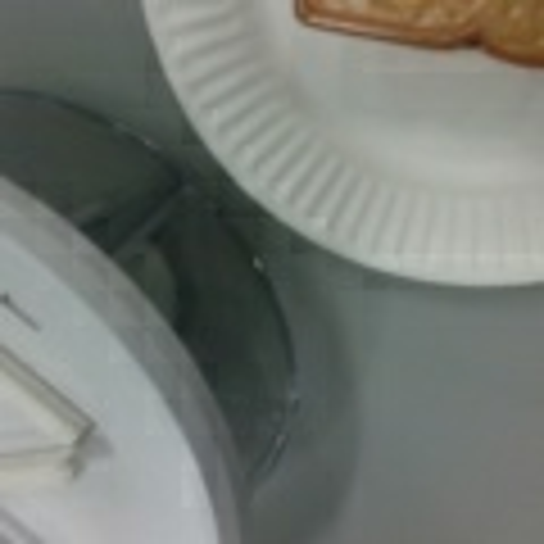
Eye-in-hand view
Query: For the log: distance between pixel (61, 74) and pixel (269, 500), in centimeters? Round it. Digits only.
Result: 23
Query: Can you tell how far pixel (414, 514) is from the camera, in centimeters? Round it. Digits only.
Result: 33
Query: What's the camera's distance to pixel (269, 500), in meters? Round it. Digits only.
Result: 0.36
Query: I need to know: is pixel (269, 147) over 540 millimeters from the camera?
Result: no
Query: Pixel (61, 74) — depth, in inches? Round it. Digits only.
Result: 11
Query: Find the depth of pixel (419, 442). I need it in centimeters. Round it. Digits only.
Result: 31
